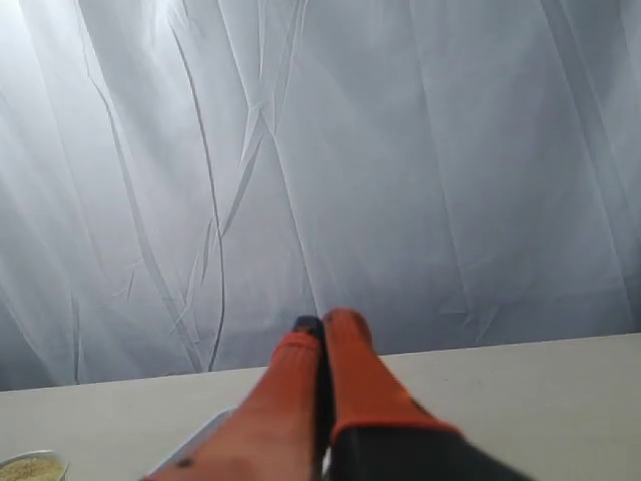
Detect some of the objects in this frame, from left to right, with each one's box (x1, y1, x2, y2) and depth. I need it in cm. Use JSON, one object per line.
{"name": "metal bowl", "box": [0, 450, 69, 481], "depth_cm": 53.7}
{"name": "gray curtain", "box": [0, 0, 641, 389], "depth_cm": 84.7}

